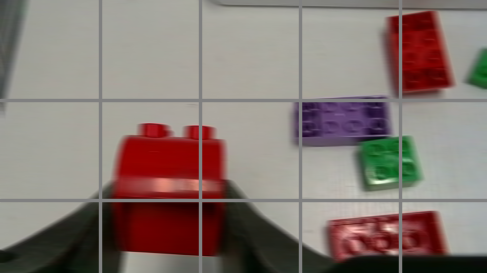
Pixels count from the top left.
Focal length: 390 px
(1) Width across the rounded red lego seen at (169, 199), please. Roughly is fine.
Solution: 3 cm
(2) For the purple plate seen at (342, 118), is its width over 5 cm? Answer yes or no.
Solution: no
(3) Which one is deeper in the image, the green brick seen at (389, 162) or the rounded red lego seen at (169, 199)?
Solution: the green brick
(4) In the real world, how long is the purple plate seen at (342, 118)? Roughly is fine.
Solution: 7 cm
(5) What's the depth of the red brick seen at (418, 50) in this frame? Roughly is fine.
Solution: 28 cm
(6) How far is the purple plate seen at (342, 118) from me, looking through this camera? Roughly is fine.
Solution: 28 cm
